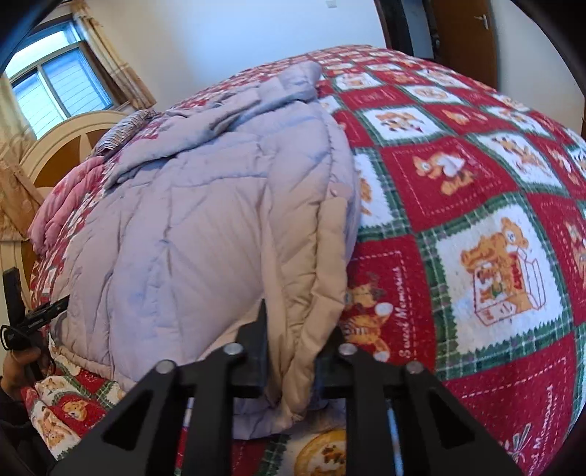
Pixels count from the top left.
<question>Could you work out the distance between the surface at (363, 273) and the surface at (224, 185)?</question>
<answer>13.0cm</answer>
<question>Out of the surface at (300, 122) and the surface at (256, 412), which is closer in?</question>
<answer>the surface at (256, 412)</answer>
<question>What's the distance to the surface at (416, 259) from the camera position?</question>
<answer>11.0cm</answer>
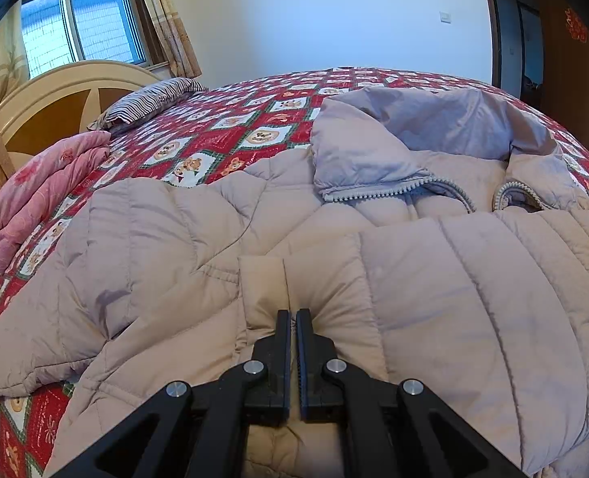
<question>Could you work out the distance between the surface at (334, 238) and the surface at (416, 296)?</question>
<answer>5.9cm</answer>
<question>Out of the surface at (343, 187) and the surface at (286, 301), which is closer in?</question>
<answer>the surface at (286, 301)</answer>
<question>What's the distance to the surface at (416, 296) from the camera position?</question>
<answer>10.0cm</answer>
